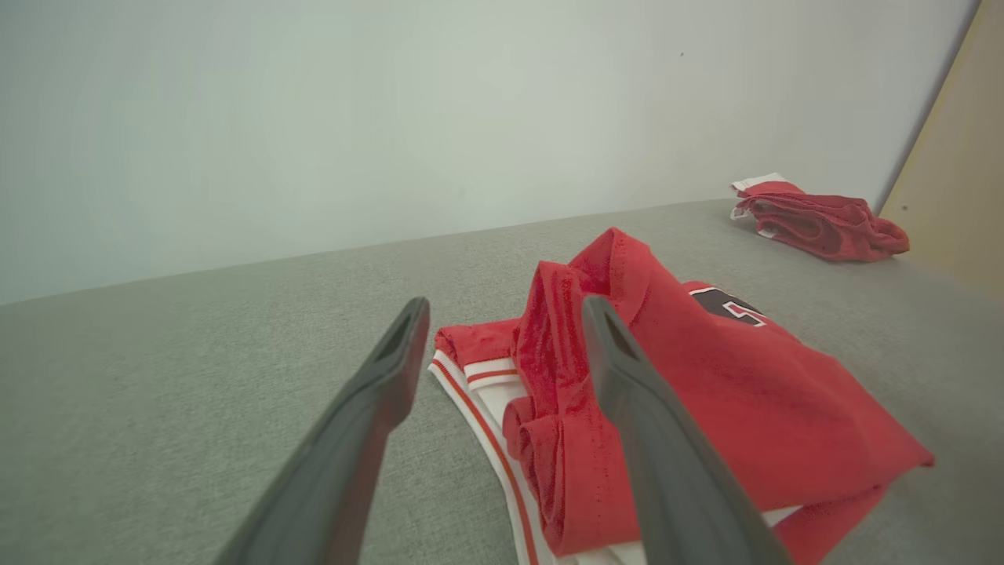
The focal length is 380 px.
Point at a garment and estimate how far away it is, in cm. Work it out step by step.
Pixel: (831, 226)
Edges: (743, 199), (908, 248)
Size in the image = √((908 - 743)² + (248 - 199)²) = 172 px
True size ≈ 18.2 cm
Depth = focal length · true size / size in the image = 380 · 18.2 / 172 = 40.2 cm
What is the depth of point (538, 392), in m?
0.184
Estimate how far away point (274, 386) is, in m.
0.224
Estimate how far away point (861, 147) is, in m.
0.888
